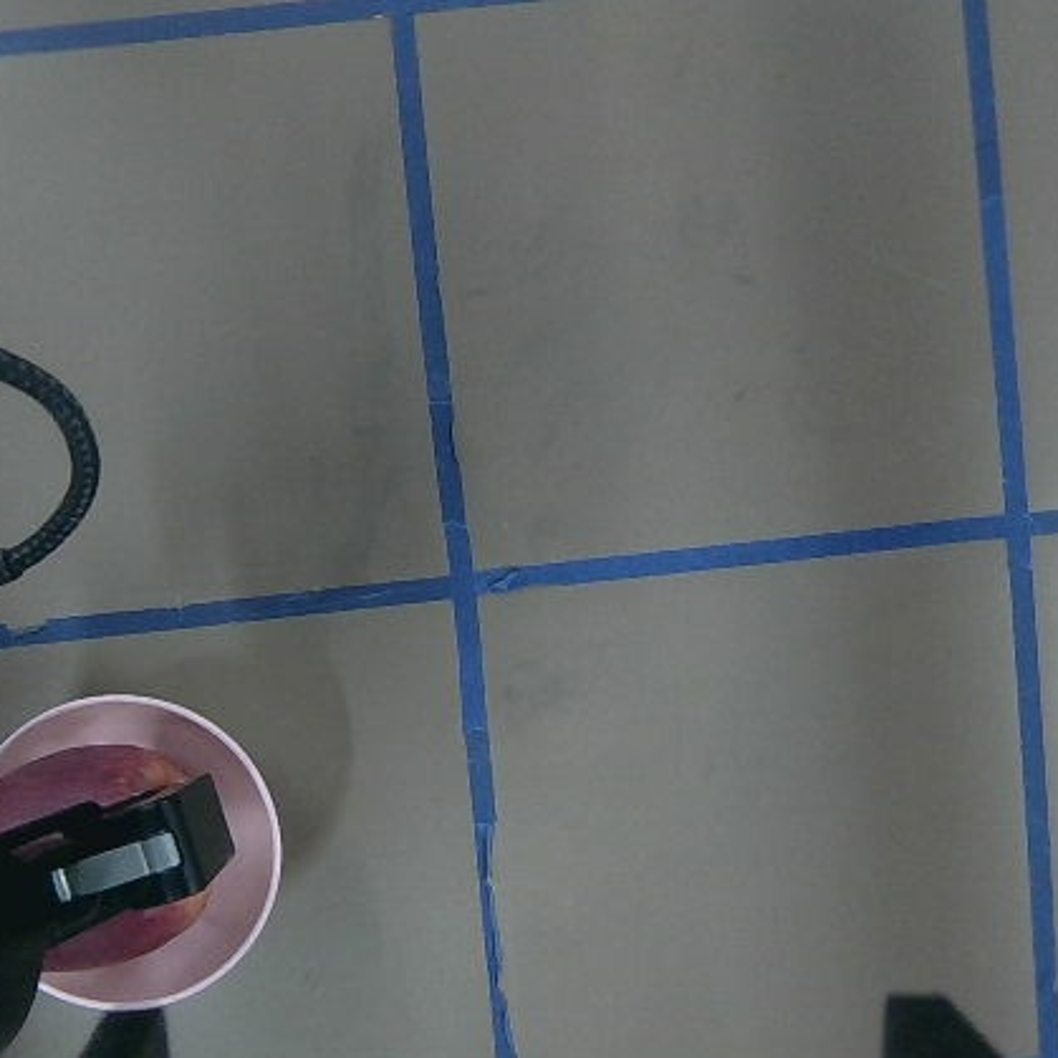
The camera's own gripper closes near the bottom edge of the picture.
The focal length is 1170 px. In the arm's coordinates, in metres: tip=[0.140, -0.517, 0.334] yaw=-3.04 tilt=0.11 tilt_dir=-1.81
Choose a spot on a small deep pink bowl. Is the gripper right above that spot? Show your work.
Small deep pink bowl: at (165, 975)
Where the gripper would land: (441, 743)
Offset right in the image ≈ -0.110 m
Offset up in the image ≈ -0.084 m
Image right, in the arm's axes = (cos(yaw), sin(yaw)) = (cos(-3.04), sin(-3.04)) = (-0.995, -0.101)
Image up, in the arm's axes = (-sin(yaw), cos(yaw)) = (0.101, -0.995)
Move = offset right · image right + offset up · image up = -0.110 · (-0.995, -0.101) + (-0.084) · (0.101, -0.995) = (0.101, 0.095) m
Target = tip + move = (0.140, -0.517) + (0.101, 0.095) = (0.241, -0.422) m
Distance to move = √(0.101² + 0.095²) = 0.139 m
Lined up (within 0.02 m)? 0.139 ≥ 0.02, so no
